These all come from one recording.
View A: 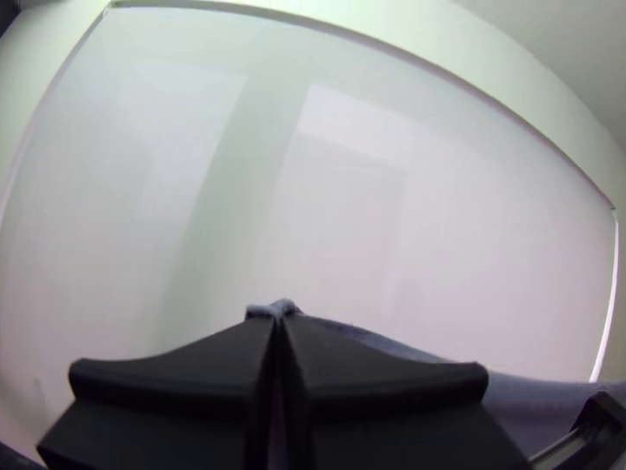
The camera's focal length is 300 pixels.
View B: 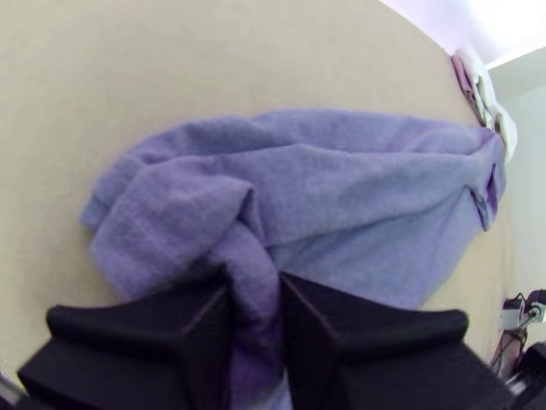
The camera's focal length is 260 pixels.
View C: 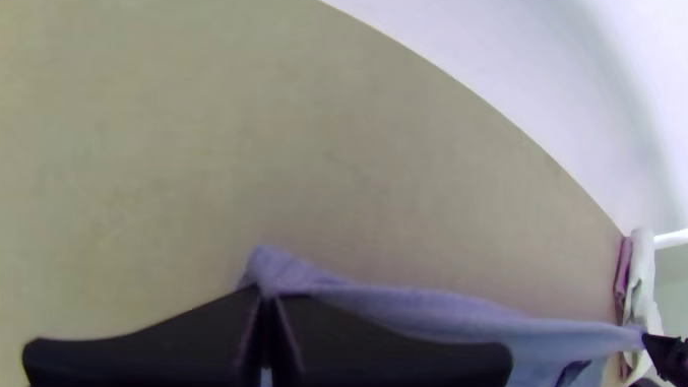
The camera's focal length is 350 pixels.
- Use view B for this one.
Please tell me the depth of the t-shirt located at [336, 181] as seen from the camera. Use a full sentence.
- The camera depth at the t-shirt located at [336, 181] is 0.132 m.
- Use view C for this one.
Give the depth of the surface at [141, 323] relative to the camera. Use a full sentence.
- From the lens, the surface at [141, 323] is about 0.156 m away.
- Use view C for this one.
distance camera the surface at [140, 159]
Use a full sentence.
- Measured from the camera, the surface at [140, 159] is 0.174 m away.
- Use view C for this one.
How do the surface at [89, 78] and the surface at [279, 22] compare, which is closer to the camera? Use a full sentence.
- Of the surface at [89, 78] and the surface at [279, 22], the shallower in depth is the surface at [89, 78].
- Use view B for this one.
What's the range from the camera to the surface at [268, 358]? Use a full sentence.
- The distance from the camera to the surface at [268, 358] is 0.095 m.
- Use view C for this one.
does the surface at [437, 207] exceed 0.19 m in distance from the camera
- yes
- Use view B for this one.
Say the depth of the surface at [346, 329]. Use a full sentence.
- Looking through the camera, the surface at [346, 329] is about 0.045 m away.
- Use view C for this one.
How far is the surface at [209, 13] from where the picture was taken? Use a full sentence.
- Measured from the camera, the surface at [209, 13] is 0.215 m away.
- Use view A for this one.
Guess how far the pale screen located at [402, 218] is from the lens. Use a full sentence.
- From where the picture was taken, the pale screen located at [402, 218] is about 0.556 m away.
